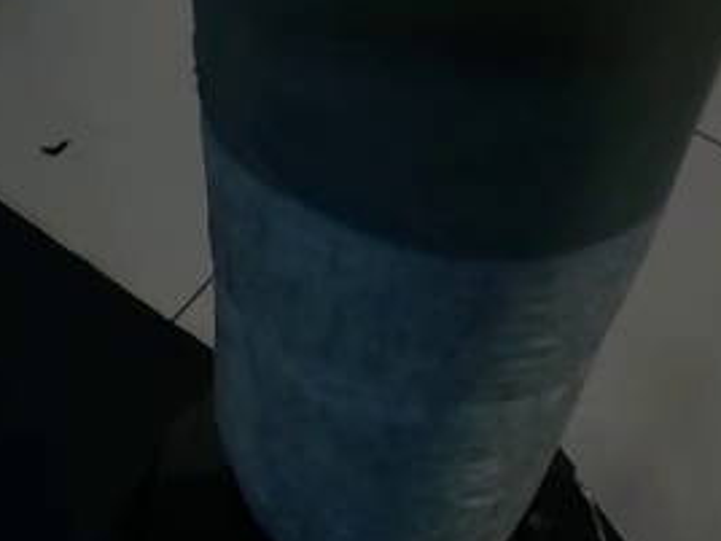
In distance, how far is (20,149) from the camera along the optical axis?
0.951 meters

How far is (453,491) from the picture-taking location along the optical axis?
0.249 feet

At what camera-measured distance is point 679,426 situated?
84.5 cm

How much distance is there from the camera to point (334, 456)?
0.077 m

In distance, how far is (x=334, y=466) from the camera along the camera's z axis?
7.6 cm

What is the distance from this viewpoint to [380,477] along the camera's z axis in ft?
0.251

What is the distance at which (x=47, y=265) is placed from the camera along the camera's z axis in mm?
895

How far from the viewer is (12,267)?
89.3 cm

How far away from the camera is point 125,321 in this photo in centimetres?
87.2
